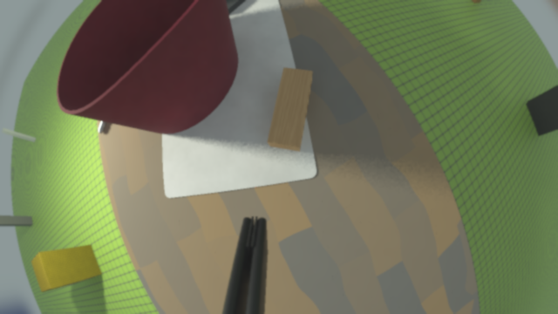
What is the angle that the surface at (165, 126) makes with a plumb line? 8 deg
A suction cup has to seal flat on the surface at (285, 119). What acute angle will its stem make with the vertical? 0 deg
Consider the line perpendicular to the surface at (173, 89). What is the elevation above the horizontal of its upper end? 8 deg
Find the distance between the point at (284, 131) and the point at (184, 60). 13 centimetres
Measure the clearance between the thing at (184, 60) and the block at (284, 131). 7 centimetres
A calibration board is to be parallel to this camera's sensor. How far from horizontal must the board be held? 11 deg
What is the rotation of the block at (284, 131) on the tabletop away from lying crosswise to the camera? 79 deg
